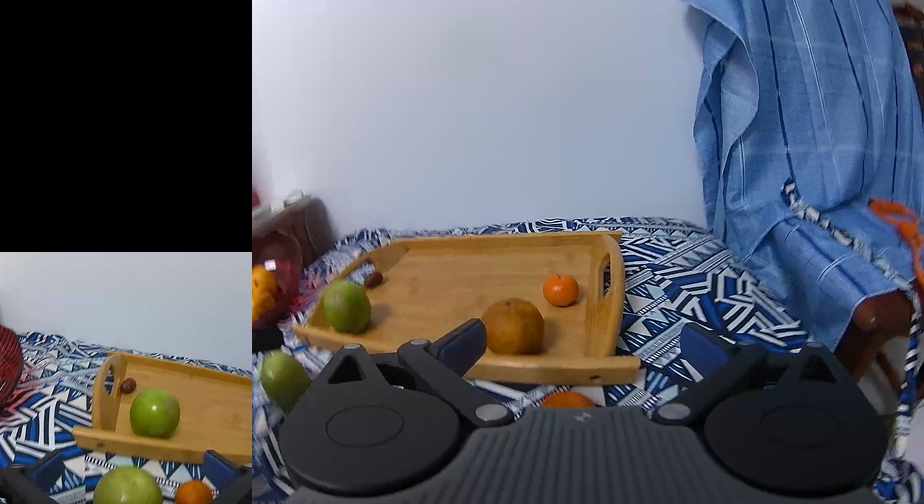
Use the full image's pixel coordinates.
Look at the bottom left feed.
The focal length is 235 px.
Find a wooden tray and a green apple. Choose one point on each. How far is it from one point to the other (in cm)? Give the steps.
Wooden tray: pixel (214, 398), depth ~ 38.6 cm
Green apple: pixel (154, 412), depth ~ 24.1 cm
Gap in the image plane ~ 11.6 cm
Depth gap = 38.6 - 24.1 = 14.5 cm
Total distance = sqrt(gap in the image plane**2 + depth gap**2) = sqrt(11.6**2 + 14.5**2) = 18.6 cm
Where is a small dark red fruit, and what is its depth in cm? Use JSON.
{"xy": [128, 385], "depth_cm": 34.2}
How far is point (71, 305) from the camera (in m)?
0.567
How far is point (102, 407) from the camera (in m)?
0.271
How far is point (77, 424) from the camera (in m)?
0.288
